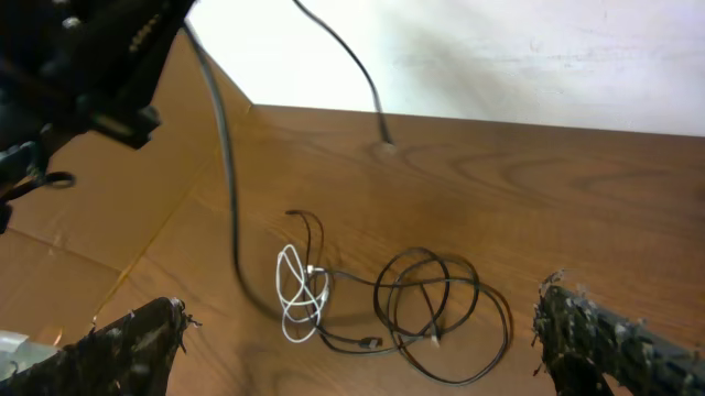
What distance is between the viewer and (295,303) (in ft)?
2.11

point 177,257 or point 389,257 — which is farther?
point 177,257

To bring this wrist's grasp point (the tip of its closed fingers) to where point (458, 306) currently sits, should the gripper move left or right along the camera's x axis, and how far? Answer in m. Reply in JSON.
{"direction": "right", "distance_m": 0.158}

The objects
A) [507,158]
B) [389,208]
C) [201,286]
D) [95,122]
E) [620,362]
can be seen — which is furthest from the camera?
[201,286]

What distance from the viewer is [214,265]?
801 millimetres

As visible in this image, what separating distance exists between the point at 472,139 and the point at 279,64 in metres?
0.48

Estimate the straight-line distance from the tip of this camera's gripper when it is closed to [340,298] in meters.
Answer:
0.53

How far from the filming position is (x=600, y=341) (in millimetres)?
70

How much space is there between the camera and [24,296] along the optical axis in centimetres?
79.8

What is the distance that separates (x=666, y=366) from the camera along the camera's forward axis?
2.26 inches

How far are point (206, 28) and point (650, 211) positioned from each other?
94.9 centimetres

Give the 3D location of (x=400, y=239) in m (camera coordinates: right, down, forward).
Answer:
(0.088, 0.074, 0.615)

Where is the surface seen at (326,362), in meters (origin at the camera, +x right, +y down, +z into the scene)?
(-0.035, 0.262, 0.559)

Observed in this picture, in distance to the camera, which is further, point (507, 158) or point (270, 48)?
point (270, 48)

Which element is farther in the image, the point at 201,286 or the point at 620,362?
the point at 201,286

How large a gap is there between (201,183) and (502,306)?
0.84 meters

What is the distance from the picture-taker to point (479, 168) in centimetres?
61.6

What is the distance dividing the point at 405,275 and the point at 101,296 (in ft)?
2.68

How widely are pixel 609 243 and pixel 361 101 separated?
0.54 m

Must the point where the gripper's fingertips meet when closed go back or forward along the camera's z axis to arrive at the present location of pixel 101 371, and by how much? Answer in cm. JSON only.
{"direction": "back", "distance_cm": 2.7}

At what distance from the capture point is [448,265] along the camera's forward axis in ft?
1.80

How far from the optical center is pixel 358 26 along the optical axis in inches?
24.33

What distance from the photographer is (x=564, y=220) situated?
50.6cm

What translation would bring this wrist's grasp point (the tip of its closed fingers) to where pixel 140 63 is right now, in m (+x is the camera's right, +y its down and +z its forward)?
(-0.116, -0.109, 0.103)

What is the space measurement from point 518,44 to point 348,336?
0.50m

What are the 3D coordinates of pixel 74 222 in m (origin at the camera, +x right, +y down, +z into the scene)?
(-0.651, 0.063, 0.838)

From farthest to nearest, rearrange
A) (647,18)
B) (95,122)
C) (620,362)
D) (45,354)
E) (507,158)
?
(45,354) → (507,158) → (647,18) → (95,122) → (620,362)
